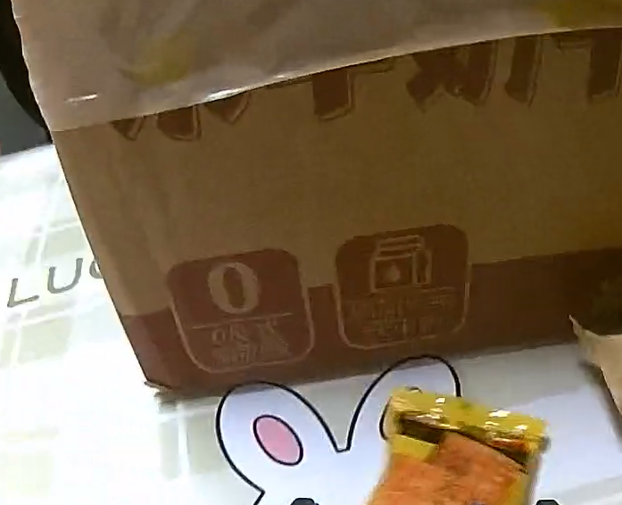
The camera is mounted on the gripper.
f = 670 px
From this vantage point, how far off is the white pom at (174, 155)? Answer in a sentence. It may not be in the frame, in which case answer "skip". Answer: skip
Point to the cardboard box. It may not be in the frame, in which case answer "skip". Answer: (481, 112)
